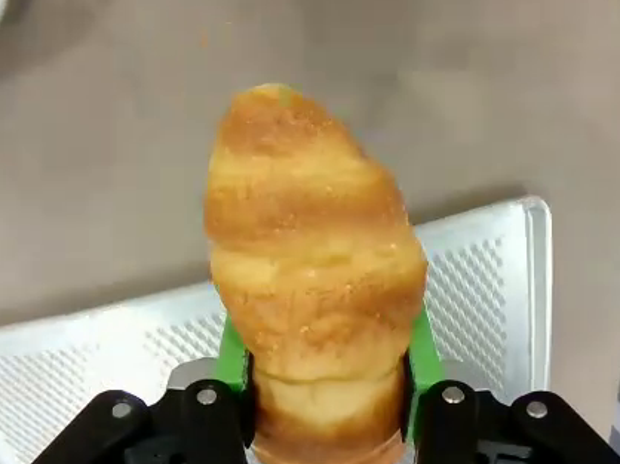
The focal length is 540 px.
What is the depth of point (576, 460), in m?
0.08
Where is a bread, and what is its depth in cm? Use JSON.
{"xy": [312, 239], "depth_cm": 11.0}
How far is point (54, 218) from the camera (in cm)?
25.8
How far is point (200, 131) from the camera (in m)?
0.26
